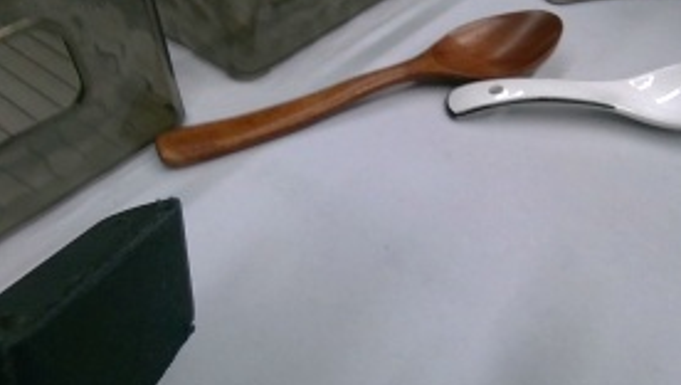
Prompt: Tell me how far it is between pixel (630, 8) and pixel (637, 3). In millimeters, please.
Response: 8 millimeters.

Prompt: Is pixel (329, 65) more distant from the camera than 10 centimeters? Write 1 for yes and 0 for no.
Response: 1

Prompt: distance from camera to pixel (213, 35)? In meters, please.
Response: 0.230 meters.

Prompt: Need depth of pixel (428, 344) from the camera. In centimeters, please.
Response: 15.5 centimeters.

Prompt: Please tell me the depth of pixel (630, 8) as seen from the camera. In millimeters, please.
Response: 282 millimeters.

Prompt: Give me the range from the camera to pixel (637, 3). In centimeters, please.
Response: 28.5 centimeters.

